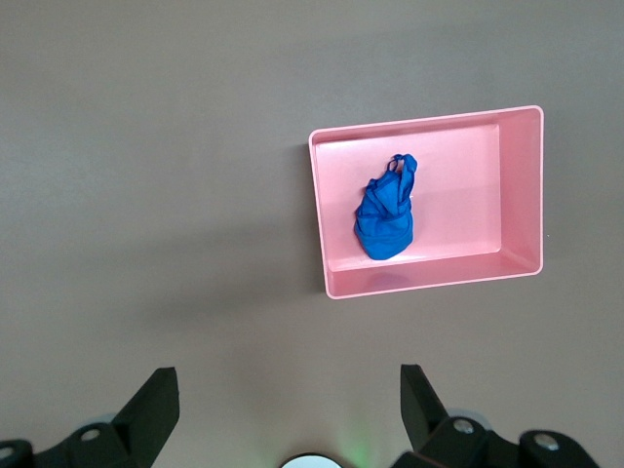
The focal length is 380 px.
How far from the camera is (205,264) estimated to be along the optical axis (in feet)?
2.08

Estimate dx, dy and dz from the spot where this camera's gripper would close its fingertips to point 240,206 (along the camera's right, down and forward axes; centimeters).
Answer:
(-11.0, -10.7, 45.1)

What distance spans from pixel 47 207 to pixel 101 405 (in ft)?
1.20

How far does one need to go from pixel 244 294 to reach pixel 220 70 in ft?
1.18

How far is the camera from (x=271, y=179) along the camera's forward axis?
60.7 cm

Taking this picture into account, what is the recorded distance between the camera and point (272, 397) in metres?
0.69

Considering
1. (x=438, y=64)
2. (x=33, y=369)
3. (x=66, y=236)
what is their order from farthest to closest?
(x=33, y=369) → (x=66, y=236) → (x=438, y=64)

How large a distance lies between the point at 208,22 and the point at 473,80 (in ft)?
1.35

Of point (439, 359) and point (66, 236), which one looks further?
point (439, 359)

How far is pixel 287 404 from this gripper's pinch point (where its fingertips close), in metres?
0.58

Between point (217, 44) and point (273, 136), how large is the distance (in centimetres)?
15.8

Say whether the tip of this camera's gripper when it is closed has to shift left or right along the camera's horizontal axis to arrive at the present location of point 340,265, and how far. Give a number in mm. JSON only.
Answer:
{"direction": "right", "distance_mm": 55}

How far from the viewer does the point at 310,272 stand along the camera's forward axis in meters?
0.64

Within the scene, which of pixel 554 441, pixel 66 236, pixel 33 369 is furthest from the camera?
pixel 33 369

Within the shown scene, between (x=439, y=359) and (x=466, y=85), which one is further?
(x=439, y=359)

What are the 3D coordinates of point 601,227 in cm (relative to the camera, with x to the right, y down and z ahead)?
(48.6, -1.3, 63.4)

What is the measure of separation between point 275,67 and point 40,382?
2.238ft

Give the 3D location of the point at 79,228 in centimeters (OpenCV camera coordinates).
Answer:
(-38.6, -1.1, 61.5)

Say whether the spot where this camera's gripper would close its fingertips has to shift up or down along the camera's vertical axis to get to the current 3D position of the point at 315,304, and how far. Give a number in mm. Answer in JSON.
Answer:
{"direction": "down", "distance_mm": 59}

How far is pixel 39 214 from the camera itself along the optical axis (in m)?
0.61

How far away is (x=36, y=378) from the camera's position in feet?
2.19

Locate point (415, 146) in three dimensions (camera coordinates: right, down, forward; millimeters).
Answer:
(162, -142, 602)

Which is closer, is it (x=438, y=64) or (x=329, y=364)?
(x=438, y=64)

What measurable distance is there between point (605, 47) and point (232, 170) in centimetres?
60.9

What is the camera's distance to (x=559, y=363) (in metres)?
0.68

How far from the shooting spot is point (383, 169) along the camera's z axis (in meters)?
0.61

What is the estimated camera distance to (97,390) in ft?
2.21
